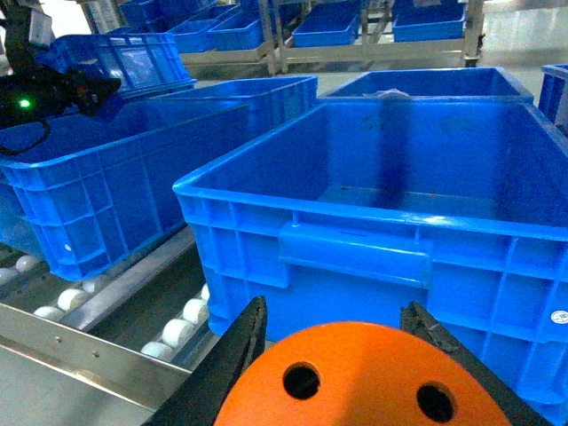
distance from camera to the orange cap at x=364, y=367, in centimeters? Approx. 6.2 centimeters.
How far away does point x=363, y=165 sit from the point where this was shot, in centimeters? Approx. 67.2 centimeters.
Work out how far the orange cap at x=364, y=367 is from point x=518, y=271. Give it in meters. Approx. 0.202 meters.
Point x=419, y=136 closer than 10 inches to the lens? No.
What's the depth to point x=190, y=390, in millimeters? Approx. 67 millimeters.
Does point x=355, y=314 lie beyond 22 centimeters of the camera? Yes.
